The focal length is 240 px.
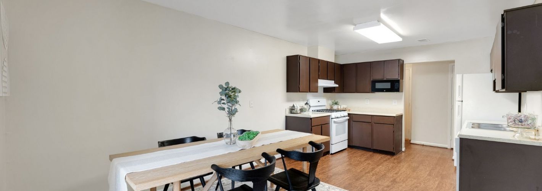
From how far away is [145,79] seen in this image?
8.66ft

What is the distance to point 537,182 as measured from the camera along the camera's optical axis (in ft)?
6.14

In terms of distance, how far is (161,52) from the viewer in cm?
276

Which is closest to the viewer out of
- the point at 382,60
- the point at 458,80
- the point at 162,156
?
the point at 162,156

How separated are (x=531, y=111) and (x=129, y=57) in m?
4.31

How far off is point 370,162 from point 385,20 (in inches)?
90.7

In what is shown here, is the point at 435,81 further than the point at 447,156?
Yes

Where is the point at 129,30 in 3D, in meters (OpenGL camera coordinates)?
(-1.47, 0.67, -2.51)

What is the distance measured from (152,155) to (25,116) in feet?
3.66

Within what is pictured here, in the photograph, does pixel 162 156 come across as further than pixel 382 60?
No

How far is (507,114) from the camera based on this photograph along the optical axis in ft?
7.38

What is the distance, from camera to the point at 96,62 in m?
2.31

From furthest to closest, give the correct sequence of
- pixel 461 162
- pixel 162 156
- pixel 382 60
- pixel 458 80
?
1. pixel 382 60
2. pixel 458 80
3. pixel 461 162
4. pixel 162 156

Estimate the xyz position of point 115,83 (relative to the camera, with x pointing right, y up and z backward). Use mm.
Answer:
(-1567, 125, -2424)

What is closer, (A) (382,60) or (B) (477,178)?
(B) (477,178)

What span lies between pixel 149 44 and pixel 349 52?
442 centimetres

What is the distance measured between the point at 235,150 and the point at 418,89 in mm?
5261

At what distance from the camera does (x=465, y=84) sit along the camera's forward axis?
3777 millimetres

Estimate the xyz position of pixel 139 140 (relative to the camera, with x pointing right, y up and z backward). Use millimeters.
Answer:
(-1418, -478, -2594)

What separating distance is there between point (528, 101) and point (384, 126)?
2.11 m

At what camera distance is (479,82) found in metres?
3.66

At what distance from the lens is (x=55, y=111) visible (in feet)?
6.90

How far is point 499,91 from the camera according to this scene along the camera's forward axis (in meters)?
2.72
